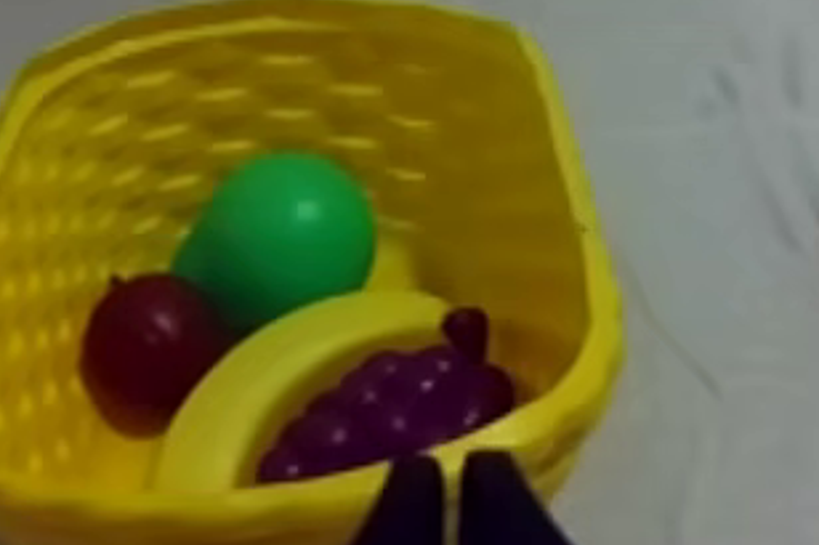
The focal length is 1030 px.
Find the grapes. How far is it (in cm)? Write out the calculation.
Position in the image: (386, 413)
Endpoints: (258, 472), (484, 359)
Size in the image = √((484 − 258)² + (472 − 359)²) = 253 px
Actual size ≈ 8.0 cm
Distance from the camera = focal length × actual size / size in the image = 1030 × 8.0 / 253 = 32.6 cm
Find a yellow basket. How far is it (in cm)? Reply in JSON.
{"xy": [11, 283], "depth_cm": 30.9}
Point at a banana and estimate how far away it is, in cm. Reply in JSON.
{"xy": [272, 394], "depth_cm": 31.8}
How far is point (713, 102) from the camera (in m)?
0.510
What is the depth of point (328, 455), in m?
0.291
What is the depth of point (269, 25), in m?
0.381
